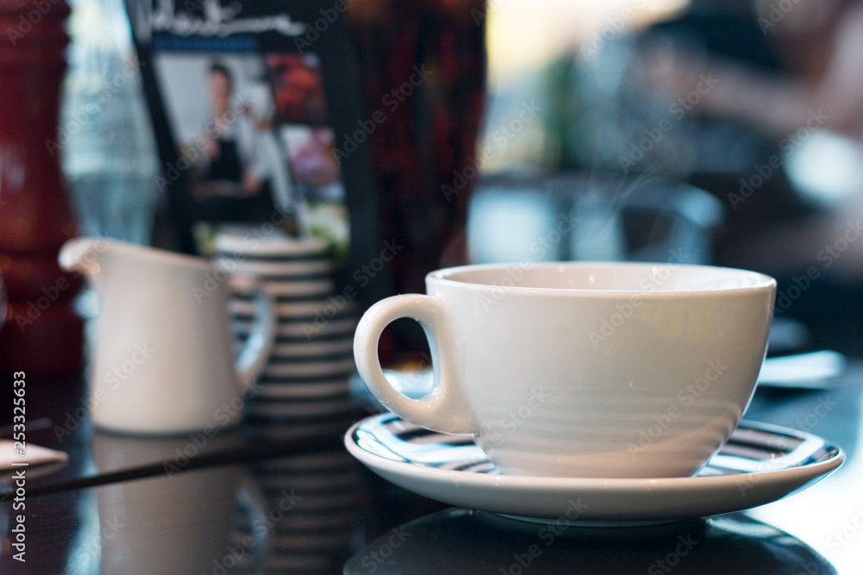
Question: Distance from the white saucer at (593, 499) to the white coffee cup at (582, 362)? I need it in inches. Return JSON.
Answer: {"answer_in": 1.7}

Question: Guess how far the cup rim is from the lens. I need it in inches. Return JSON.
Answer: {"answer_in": 18.0}

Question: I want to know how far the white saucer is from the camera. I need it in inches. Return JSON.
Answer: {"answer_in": 16.6}

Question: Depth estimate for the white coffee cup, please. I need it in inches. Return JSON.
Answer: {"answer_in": 17.5}

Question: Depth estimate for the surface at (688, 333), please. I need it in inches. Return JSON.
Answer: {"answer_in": 17.5}

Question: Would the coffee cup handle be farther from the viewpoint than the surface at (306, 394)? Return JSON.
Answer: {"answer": false}

